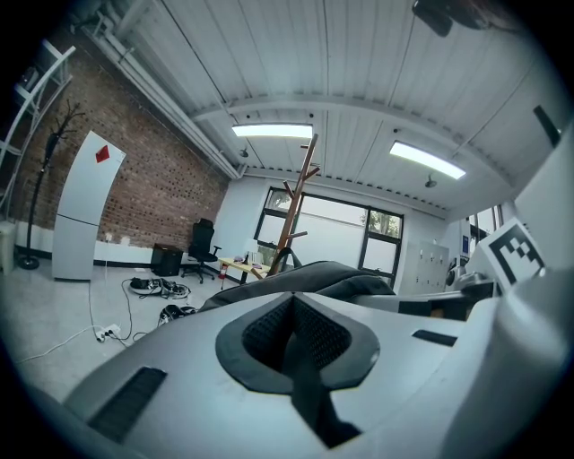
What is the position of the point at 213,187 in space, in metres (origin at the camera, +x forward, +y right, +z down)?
(2.991, -1.853, -0.997)

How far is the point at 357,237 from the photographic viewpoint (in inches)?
113.53

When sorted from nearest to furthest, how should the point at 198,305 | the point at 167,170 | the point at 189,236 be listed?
the point at 198,305
the point at 167,170
the point at 189,236

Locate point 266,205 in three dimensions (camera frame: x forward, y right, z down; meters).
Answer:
(3.414, -0.562, -0.584)

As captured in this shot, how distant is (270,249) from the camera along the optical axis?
3274 millimetres

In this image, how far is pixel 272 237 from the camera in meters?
3.284

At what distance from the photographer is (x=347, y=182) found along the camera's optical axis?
9.196ft

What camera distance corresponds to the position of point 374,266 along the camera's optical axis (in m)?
2.684

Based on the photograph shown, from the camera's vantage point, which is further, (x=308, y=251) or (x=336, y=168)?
(x=308, y=251)

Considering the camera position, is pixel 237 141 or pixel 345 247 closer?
pixel 237 141

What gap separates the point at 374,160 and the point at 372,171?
0.302 metres

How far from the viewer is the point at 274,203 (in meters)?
3.406

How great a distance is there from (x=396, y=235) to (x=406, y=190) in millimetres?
1064

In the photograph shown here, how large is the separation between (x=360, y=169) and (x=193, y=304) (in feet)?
11.462

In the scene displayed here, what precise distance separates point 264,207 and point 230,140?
1729 mm

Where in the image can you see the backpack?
(313,277)

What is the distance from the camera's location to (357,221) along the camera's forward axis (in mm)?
2949

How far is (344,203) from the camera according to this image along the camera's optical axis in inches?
121.87
